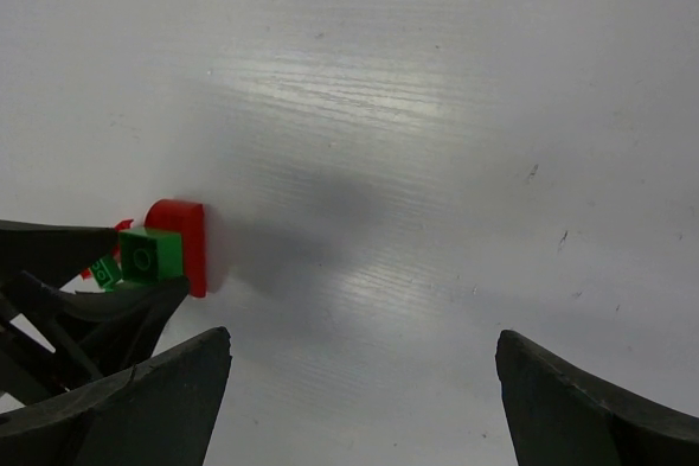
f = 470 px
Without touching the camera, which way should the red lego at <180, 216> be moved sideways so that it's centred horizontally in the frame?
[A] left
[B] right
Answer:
B
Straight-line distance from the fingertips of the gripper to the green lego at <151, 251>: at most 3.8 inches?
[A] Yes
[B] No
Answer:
B
